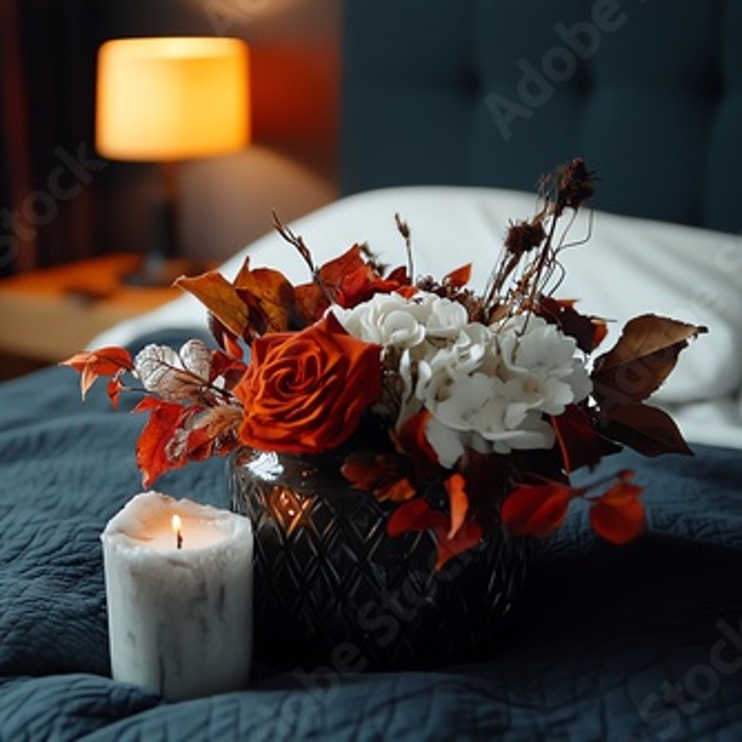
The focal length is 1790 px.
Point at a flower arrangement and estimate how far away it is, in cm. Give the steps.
Position in the image: (420, 383)
Opposite edges: (69, 365), (674, 423)
Apparent size = √((674 - 69)² + (423 - 365)²) = 608 px
Physical size ≈ 35.4 cm
Depth = focal length · physical size / apparent size = 1790 · 35.4 / 608 = 104.2 cm
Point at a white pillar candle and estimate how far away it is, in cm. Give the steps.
Position in the image: (178, 596)
Opposite edges: (165, 496), (192, 696)
Apparent size = √((192 - 165)² + (696 - 496)²) = 202 px
Physical size ≈ 11.9 cm
Depth = focal length · physical size / apparent size = 1790 · 11.9 / 202 = 105.5 cm
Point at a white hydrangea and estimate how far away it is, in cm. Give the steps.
Position in the image: (474, 372)
Opposite edges: (334, 309), (563, 409)
Apparent size = √((563 - 334)² + (409 - 309)²) = 250 px
Physical size ≈ 14.4 cm
Depth = focal length · physical size / apparent size = 1790 · 14.4 / 250 = 103.1 cm
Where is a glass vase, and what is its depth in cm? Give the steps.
Position in the image: (361, 574)
Opposite edges: (232, 505), (496, 636)
Apparent size = √((496 - 232)² + (636 - 505)²) = 295 px
Physical size ≈ 17.9 cm
Depth = focal length · physical size / apparent size = 1790 · 17.9 / 295 = 108.6 cm
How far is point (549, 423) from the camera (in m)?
1.043
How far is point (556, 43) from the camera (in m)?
2.116
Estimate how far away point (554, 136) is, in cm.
216.6
